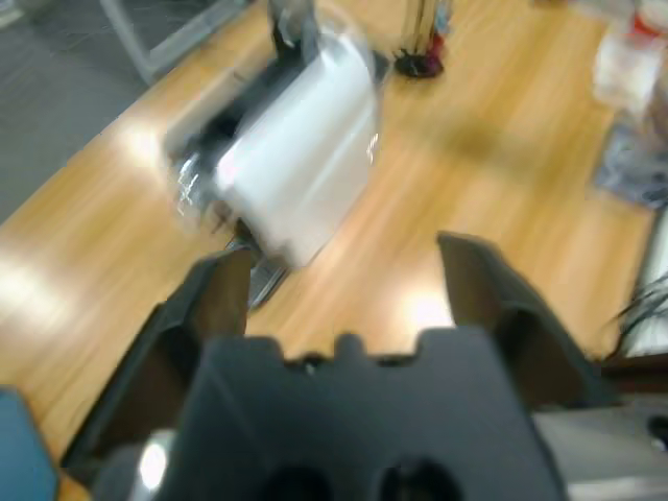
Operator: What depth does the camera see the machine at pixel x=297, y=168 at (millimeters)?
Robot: 269
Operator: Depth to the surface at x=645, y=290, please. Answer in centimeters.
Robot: 39.4
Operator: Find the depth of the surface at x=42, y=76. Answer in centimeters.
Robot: 160.9
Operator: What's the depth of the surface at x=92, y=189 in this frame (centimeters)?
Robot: 46.0
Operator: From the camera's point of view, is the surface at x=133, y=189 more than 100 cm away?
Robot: No.
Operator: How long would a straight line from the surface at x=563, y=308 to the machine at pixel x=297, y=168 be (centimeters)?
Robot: 37.1
